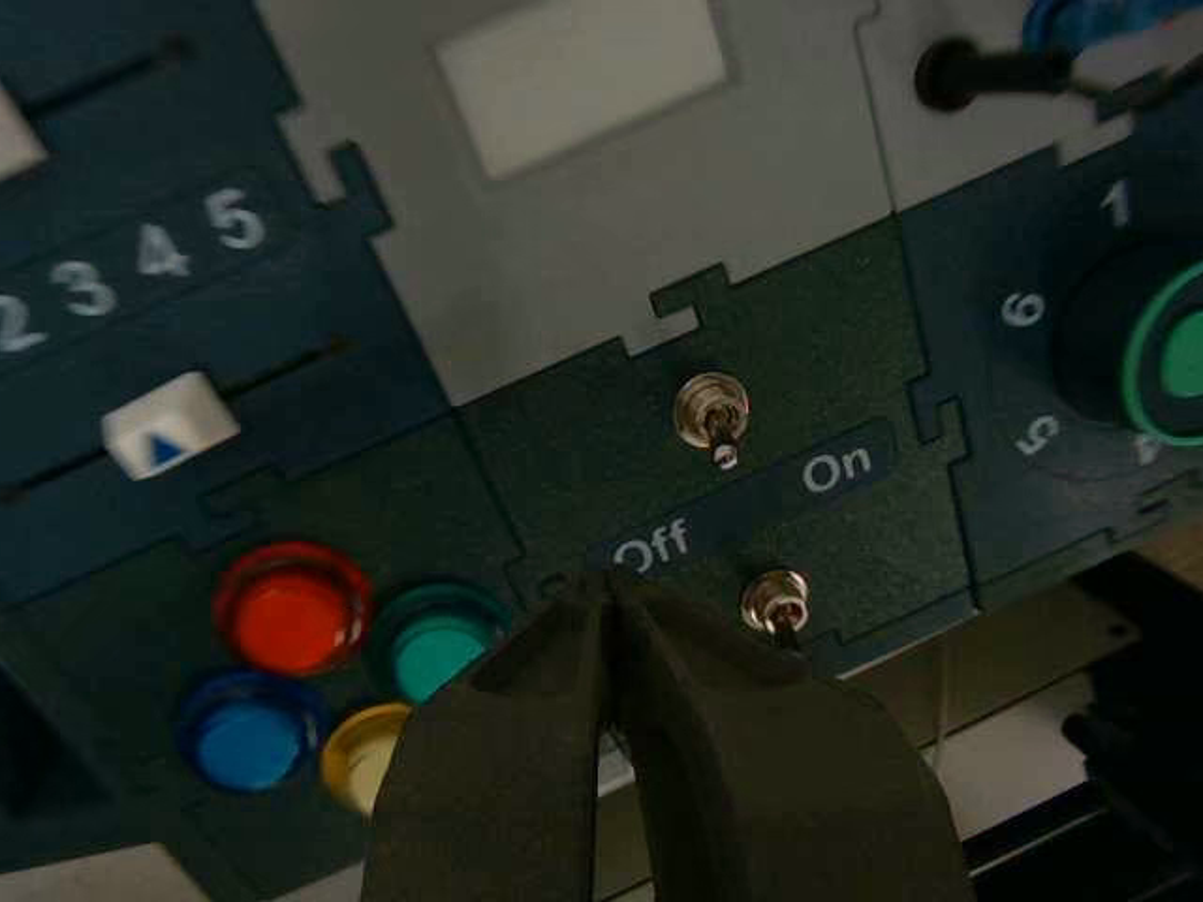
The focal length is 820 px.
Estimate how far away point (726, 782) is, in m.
0.07
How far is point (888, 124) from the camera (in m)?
0.16
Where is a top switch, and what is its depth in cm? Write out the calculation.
Location: (709, 416)
Opposite edges: (705, 451), (718, 373)
Apparent span = √((718 - 705)² + (451 - 373)²) = 79 px
Real span ≈ 1.7 cm
Distance = focal length · real span / apparent span = 820 · 1.7 / 79 = 17.6 cm
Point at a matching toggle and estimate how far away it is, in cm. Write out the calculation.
Location: (777, 602)
Opposite edges: (741, 606), (807, 606)
Apparent span = 807 - 741 = 66 px
Real span ≈ 1.5 cm
Distance = focal length · real span / apparent span = 820 · 1.5 / 66 = 18.6 cm
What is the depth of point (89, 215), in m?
0.14
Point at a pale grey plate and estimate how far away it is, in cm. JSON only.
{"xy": [581, 72], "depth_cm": 14.7}
